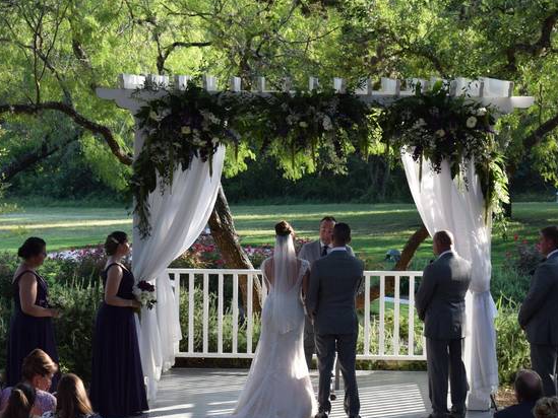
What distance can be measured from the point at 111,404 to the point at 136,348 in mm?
511

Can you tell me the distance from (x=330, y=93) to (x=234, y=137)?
2.88 ft

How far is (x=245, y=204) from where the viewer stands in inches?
1732

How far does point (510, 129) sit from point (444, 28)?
5.47 ft

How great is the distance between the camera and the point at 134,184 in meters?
9.43

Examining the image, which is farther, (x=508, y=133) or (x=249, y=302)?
(x=508, y=133)

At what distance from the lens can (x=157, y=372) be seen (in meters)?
9.81

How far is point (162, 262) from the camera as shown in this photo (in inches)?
377

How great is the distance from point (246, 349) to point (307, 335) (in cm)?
172

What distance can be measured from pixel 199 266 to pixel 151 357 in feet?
14.8

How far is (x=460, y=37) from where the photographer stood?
1448 cm

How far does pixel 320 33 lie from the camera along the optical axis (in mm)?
15803

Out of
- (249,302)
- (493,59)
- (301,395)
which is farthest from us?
(493,59)

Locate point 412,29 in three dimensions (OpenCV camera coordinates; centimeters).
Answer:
(172, -232, 1441)

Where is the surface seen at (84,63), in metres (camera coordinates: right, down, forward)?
(-2.79, -2.09, 15.83)

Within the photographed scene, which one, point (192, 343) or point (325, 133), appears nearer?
point (325, 133)

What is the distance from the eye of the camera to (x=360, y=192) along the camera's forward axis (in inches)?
1678

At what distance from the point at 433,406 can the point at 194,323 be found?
3.68 metres

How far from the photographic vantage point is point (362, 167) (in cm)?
4312

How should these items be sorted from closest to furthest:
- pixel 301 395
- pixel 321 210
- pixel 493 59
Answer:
pixel 301 395, pixel 493 59, pixel 321 210

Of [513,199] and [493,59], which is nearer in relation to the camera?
[493,59]

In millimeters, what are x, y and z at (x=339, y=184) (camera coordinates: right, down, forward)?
(2363, -966, 43151)

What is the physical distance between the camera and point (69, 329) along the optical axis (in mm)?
10951
